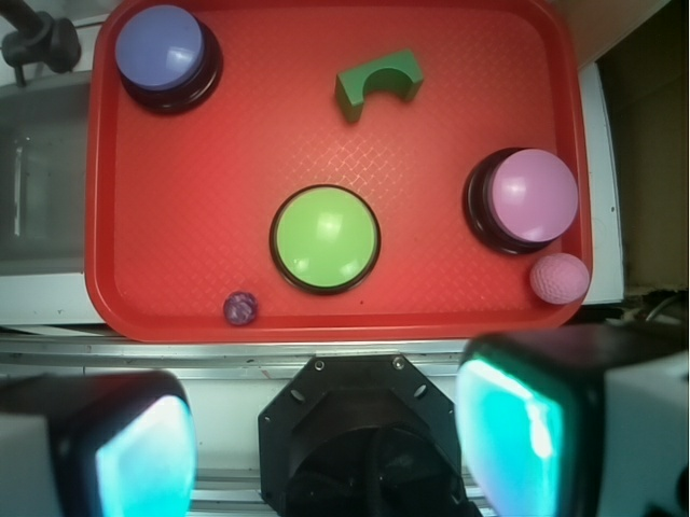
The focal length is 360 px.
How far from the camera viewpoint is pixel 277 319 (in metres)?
0.282

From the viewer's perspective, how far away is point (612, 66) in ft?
0.967

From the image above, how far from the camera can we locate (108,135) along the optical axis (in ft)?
0.930

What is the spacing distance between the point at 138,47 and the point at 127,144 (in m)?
0.076

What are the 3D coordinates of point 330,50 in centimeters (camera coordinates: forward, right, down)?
(29.5, 0.2, -18.2)

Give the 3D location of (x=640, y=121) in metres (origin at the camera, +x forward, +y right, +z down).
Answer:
(0.277, 0.269, -0.123)

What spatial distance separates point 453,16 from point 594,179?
19.0cm

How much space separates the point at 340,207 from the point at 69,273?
23.2 cm

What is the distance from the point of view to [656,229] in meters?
0.274

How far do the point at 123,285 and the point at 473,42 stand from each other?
0.363 m

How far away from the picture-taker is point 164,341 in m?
0.274

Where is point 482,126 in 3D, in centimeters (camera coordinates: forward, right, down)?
(29.5, 13.1, -11.6)

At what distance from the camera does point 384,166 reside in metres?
0.292

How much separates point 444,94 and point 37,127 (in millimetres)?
356

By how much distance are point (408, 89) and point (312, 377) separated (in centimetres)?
23.5

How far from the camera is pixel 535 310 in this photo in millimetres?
286

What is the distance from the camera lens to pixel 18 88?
29.1 centimetres

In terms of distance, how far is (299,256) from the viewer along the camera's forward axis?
10.14 inches
